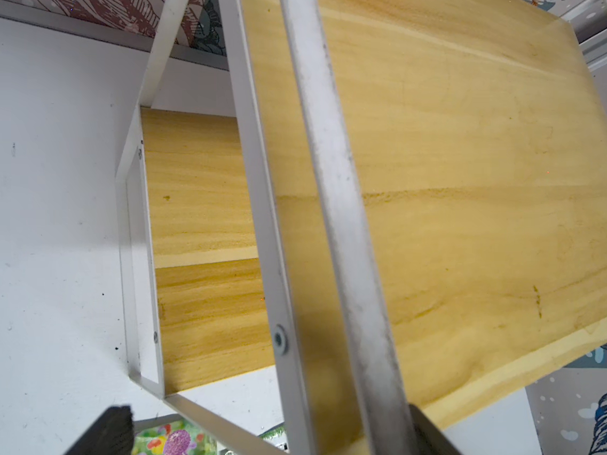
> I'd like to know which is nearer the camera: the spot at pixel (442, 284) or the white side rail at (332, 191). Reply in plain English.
In the comparison between the spot at pixel (442, 284) and the white side rail at (332, 191), the closer to the camera is the white side rail at (332, 191).
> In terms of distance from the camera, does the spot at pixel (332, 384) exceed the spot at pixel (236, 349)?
No
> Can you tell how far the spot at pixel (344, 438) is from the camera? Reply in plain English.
The spot at pixel (344, 438) sits 0.099 metres from the camera.
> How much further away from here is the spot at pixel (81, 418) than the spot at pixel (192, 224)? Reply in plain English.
Along the viewing axis, the spot at pixel (81, 418) lies beyond the spot at pixel (192, 224) by 0.062 metres.
